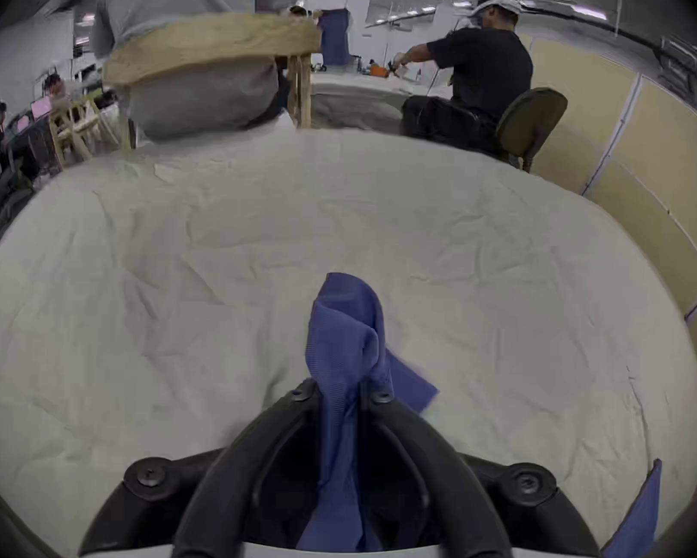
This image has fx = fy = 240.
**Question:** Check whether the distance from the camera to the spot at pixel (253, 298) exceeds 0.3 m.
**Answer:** no

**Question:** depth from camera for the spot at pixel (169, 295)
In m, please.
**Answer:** about 0.160 m

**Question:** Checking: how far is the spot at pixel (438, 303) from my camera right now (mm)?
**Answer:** about 196 mm

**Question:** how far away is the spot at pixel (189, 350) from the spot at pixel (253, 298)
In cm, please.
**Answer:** about 6.1 cm

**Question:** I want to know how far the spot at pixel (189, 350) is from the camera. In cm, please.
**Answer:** about 13.8 cm

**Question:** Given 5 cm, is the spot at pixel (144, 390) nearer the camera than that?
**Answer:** no

